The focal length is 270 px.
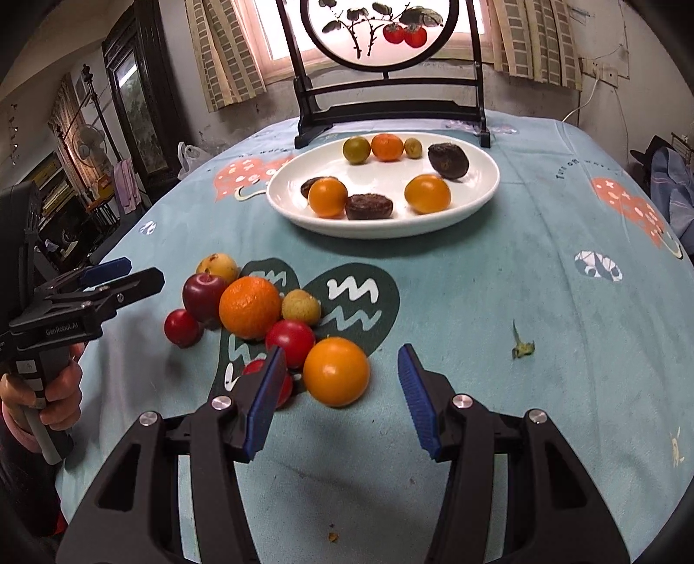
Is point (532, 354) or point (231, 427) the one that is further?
point (532, 354)

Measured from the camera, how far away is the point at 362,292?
0.192 metres

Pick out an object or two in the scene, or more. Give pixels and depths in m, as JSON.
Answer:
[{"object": "small orange fruit", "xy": [336, 371], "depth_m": 0.128}, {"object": "white oval plate", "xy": [369, 232], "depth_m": 0.194}, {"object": "dark red plum", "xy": [204, 295], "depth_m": 0.177}, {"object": "green stem scrap", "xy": [523, 345], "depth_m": 0.133}]

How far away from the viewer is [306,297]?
0.573 ft

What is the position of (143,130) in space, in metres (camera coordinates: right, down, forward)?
(-1.256, -0.960, 1.111)

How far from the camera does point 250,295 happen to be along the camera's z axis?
0.167 metres

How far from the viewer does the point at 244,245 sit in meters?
0.263

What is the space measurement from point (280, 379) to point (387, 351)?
0.075 meters

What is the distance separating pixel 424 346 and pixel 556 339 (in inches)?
3.59

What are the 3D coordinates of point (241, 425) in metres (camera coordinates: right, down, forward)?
(-0.030, 0.042, 0.067)

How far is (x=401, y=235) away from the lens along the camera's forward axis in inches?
7.79

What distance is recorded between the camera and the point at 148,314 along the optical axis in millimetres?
226

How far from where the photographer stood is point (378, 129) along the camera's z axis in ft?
1.505

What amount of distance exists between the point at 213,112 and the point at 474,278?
1626mm

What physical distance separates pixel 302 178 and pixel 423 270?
213mm

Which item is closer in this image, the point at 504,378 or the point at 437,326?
the point at 504,378

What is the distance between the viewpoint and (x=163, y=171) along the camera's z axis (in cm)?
129.8

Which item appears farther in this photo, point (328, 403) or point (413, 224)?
point (413, 224)
